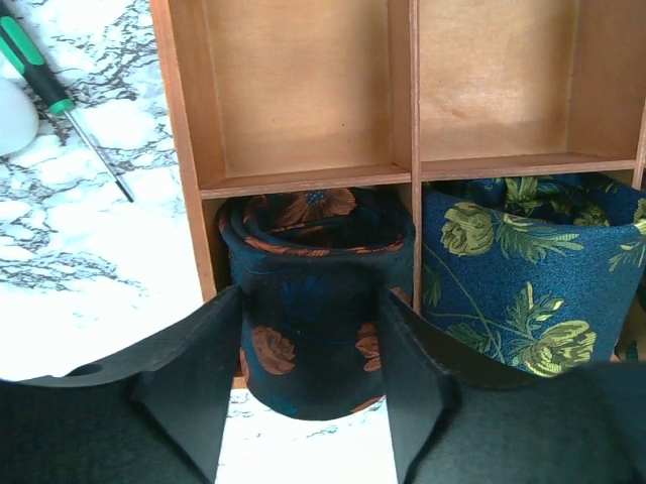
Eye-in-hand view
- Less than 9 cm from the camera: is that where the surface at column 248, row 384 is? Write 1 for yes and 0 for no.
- 0
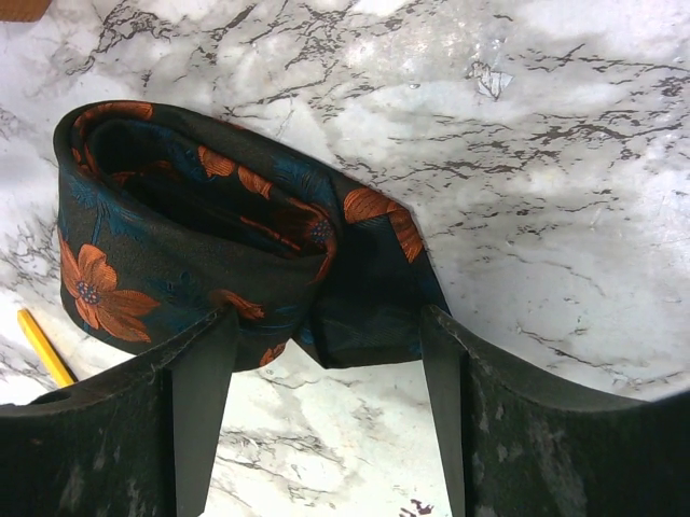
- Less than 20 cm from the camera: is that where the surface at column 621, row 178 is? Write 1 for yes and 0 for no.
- 1
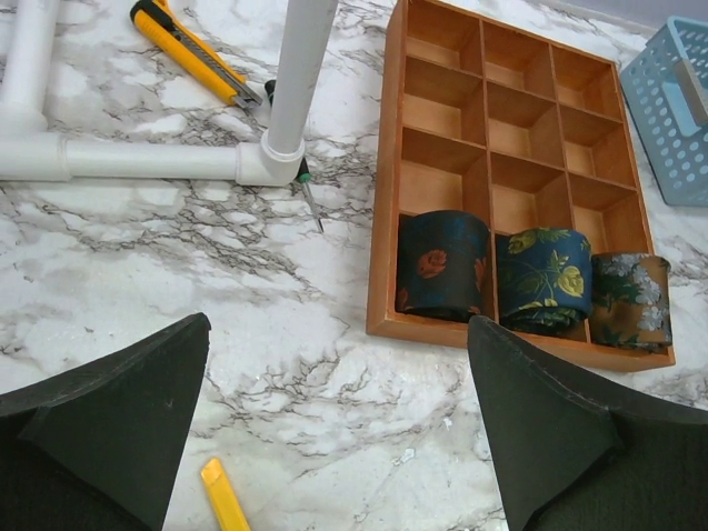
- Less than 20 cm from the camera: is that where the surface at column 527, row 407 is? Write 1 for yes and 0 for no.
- 1
